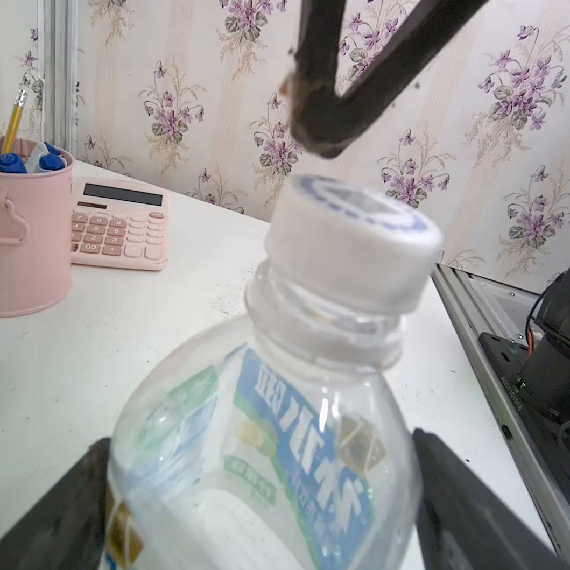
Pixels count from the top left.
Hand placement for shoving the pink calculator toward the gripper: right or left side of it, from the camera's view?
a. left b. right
a
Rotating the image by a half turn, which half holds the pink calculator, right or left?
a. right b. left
a
